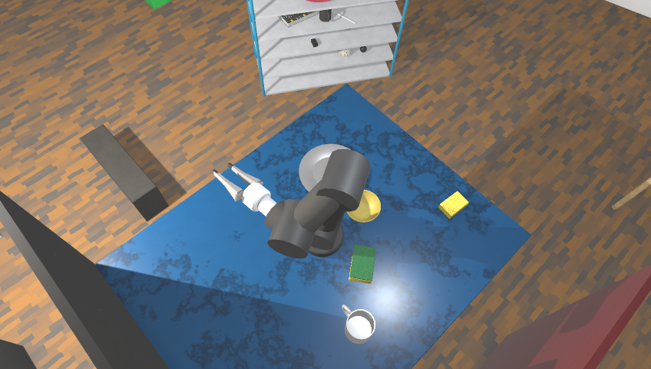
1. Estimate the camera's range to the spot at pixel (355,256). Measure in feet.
4.6
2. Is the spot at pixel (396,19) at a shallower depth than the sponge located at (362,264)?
no
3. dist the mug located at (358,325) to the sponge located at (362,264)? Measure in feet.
0.6
